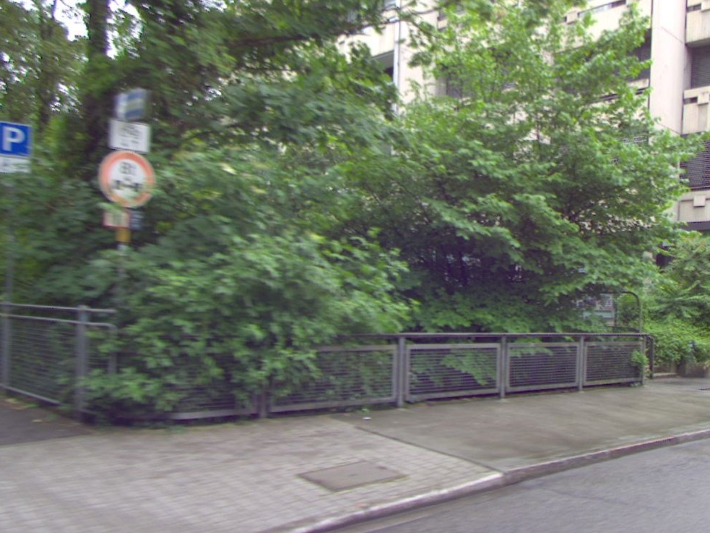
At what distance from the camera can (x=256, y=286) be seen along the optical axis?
789 centimetres

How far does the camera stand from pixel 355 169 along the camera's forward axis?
15174 millimetres

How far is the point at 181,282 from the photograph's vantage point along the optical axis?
25.3 ft

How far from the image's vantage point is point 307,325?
8243mm

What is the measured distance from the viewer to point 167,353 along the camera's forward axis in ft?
25.1

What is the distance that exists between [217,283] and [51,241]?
4.54 metres

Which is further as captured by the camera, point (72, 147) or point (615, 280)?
point (615, 280)

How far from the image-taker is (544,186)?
14.8 m

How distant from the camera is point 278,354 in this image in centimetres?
816

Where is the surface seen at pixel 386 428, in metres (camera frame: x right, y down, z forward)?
(0.36, 1.78, 8.08)

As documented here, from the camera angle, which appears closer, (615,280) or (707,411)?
(707,411)

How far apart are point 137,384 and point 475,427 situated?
12.6ft

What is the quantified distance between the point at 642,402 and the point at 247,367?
21.6ft

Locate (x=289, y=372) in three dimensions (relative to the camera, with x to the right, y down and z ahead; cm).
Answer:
(-77, 119, 834)

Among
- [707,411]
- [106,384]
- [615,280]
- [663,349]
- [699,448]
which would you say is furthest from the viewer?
[663,349]

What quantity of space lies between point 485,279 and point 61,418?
9.41 m

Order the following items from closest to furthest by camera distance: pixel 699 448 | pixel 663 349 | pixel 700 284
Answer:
pixel 699 448 → pixel 663 349 → pixel 700 284

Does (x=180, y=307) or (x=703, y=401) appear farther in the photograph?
(x=703, y=401)

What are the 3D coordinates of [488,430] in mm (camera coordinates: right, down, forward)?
(1544, 1823, 8162)

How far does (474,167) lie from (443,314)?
8.99 ft

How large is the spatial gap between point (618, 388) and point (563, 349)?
2008 mm

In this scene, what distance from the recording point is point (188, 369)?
25.4 ft

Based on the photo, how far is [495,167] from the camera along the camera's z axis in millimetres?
13463
